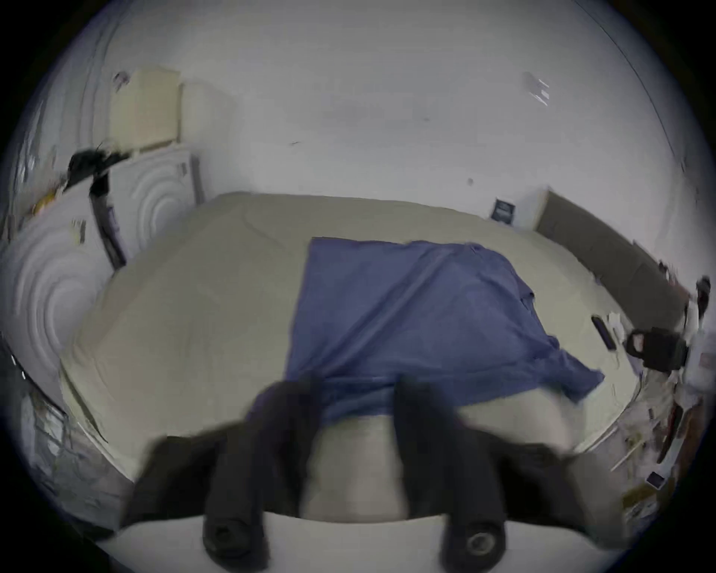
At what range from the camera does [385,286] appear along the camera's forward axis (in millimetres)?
426

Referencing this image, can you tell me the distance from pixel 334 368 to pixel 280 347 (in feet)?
0.301

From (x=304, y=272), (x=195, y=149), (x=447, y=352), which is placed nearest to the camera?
(x=447, y=352)

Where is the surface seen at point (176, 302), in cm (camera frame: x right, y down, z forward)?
(-38.2, 3.1, 33.8)

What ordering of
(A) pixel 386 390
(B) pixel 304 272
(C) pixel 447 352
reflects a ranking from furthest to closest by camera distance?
(B) pixel 304 272
(C) pixel 447 352
(A) pixel 386 390

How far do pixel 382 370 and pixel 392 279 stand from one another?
21.5cm

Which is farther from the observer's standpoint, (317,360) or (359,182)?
(359,182)

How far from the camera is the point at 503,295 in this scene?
1.496 ft

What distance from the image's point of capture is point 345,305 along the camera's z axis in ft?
1.247

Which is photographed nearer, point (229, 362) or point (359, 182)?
point (229, 362)

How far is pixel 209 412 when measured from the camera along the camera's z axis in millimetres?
203

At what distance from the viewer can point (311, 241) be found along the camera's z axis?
1.830ft

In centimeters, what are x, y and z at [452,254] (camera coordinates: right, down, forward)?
(26.3, -9.2, 54.8)

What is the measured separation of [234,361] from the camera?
10.63 inches

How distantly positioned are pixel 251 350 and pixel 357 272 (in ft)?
0.877

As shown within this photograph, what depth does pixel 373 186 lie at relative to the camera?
1.044m

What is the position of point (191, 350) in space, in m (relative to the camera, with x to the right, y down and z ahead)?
(-0.273, 0.103, 0.267)

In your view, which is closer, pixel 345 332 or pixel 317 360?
pixel 317 360

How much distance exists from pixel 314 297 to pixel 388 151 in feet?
3.025

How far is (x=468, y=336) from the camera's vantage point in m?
0.348

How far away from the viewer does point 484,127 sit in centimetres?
79.9

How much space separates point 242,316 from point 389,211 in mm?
724

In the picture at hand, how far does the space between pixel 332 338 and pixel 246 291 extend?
0.208 meters
